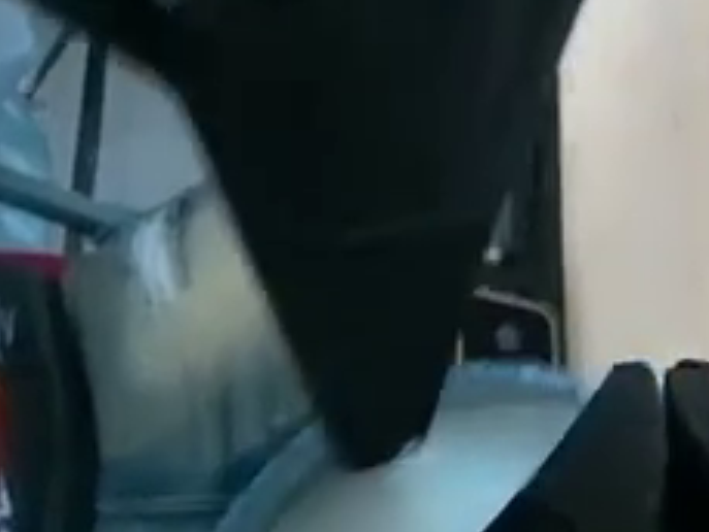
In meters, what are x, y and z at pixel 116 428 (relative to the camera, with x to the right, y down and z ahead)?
(-0.155, 0.110, 0.736)

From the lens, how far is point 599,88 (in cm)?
32.9

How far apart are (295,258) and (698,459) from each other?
0.050 metres

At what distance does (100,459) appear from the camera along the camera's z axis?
0.734 metres

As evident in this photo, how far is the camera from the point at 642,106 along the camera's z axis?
31.5cm

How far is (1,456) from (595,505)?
2.270 feet

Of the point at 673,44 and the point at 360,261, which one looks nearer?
the point at 360,261

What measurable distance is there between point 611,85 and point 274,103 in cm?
24.5

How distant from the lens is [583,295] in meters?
0.316

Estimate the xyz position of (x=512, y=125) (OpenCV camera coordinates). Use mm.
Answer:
(17, -15, 110)

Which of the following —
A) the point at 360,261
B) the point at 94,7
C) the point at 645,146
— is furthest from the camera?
the point at 645,146

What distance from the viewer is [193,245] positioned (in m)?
0.732

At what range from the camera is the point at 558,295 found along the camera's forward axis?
319 mm

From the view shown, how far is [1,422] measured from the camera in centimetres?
72.3

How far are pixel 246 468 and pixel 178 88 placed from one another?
65.7 cm

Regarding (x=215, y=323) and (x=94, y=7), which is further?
(x=215, y=323)

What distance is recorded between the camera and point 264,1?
0.098m

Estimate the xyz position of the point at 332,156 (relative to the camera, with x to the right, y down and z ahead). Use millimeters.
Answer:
(-2, -11, 108)

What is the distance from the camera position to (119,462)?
73.1 centimetres

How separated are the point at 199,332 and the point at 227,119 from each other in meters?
0.629

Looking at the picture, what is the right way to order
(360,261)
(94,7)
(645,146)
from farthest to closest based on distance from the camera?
1. (645,146)
2. (360,261)
3. (94,7)
